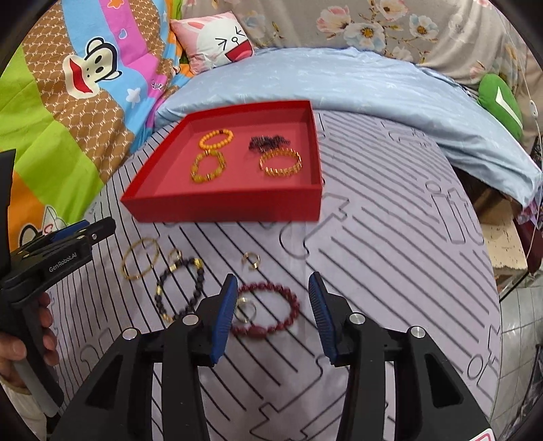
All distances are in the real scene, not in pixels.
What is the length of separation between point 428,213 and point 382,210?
6.5 cm

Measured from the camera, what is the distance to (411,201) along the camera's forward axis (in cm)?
22.2

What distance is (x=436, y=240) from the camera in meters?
0.185

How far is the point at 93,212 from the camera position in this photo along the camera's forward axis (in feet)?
0.956

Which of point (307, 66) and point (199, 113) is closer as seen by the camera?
point (199, 113)

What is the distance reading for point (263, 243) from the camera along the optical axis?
0.215 meters

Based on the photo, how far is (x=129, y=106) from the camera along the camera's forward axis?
1.234 ft

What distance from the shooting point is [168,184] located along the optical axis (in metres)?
0.293

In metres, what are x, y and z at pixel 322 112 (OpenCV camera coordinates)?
(0.103, -0.239, 0.380)

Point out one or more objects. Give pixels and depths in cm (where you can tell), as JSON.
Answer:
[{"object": "dark red bead bracelet", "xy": [268, 310]}, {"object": "red tray", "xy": [224, 205], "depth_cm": 20.9}]

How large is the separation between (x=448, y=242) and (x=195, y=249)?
0.292 m

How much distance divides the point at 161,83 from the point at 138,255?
0.580 metres

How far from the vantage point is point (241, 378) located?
14.1 cm

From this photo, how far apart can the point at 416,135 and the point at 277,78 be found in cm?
38.9

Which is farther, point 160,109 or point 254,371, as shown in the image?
point 160,109

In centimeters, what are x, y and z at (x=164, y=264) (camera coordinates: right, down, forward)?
(-12.2, 4.1, 21.5)

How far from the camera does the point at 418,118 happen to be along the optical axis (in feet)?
1.085
